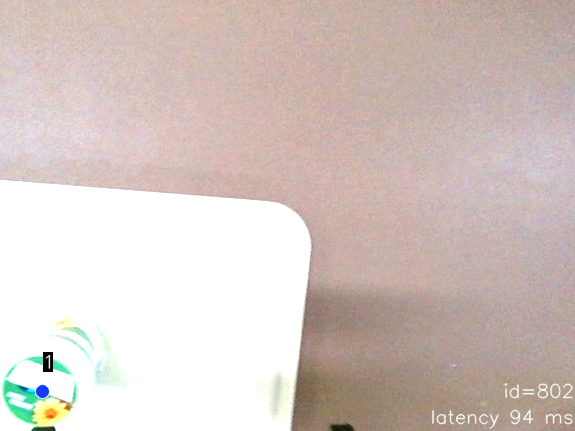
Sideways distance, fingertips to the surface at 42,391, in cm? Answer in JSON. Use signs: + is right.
{"right_cm": -9.2}
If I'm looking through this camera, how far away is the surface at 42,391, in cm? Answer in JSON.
{"result_cm": 25.5}
